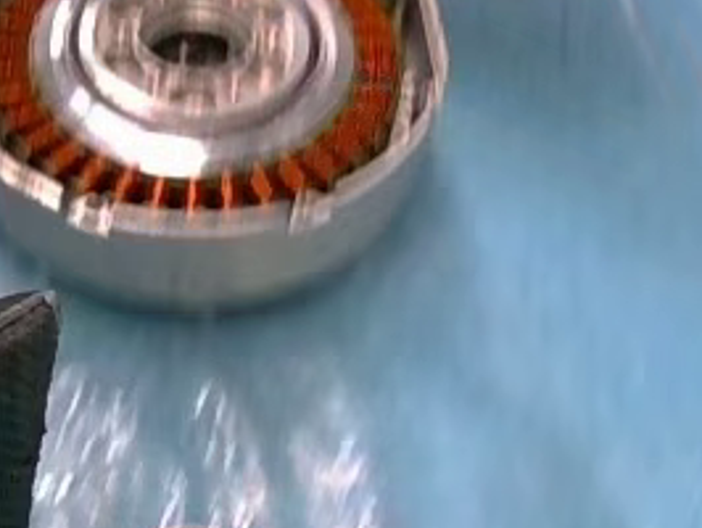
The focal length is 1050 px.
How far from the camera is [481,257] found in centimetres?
20.8

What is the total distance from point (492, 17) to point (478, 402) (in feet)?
0.326

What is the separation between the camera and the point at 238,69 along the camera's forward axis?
7.46 inches

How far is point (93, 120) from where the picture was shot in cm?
18.0

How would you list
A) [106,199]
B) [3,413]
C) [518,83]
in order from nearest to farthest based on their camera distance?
[3,413] < [106,199] < [518,83]

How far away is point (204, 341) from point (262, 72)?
0.164ft

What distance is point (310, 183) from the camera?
0.179 metres

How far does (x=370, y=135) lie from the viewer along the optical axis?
0.606ft

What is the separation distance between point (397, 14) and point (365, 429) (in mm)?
80

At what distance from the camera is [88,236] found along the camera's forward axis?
16.7cm

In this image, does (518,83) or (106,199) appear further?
(518,83)

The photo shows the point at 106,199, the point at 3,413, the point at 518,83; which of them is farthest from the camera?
the point at 518,83

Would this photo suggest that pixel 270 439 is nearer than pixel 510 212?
Yes

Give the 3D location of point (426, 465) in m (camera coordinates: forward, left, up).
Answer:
(0.183, -0.013, -0.035)

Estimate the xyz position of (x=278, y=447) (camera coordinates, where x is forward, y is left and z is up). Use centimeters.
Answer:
(18.1, 1.3, -3.2)

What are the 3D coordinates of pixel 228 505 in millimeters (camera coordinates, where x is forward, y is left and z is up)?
(175, 20, -40)

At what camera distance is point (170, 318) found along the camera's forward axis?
192 millimetres

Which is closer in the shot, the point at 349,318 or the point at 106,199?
the point at 106,199

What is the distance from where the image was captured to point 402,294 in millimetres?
201

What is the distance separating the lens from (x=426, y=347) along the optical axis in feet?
0.642

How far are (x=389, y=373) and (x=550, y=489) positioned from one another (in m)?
0.034

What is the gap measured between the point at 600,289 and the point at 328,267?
0.057 m

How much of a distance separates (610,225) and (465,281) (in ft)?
0.114
